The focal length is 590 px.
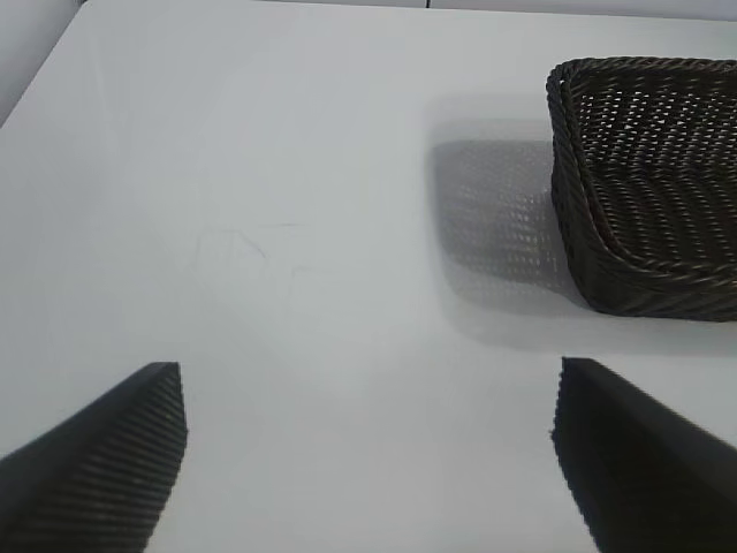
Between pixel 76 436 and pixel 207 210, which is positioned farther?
pixel 207 210

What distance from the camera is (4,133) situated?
509mm

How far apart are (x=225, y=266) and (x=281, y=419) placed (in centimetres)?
12.8

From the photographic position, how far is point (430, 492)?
1.111 feet

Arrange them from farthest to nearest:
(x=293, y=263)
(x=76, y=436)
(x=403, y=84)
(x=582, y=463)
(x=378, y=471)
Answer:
1. (x=403, y=84)
2. (x=293, y=263)
3. (x=378, y=471)
4. (x=582, y=463)
5. (x=76, y=436)

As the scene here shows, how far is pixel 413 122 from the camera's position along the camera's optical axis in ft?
1.789

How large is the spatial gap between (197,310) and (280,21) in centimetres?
36.9

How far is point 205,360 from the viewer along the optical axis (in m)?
0.384

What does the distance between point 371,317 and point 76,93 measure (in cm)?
35.7

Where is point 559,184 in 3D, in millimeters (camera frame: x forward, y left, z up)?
(448, -138, 58)

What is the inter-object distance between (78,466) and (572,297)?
39.6 centimetres

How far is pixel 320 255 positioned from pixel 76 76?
0.315 metres

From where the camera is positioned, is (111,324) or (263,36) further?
(263,36)

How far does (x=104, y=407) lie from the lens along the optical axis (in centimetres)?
9.4

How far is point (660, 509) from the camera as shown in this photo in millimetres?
91

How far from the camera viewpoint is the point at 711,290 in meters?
0.354

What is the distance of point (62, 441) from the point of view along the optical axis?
0.083 meters

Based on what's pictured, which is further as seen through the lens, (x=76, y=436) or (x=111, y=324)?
(x=111, y=324)

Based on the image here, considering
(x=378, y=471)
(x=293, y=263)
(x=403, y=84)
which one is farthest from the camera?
(x=403, y=84)

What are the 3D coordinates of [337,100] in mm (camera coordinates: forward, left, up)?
(560, 35, 151)

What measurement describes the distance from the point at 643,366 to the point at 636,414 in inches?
12.94

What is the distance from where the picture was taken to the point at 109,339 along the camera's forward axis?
15.36 inches

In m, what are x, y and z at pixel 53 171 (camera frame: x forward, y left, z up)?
(0.483, 0.259, 0.073)
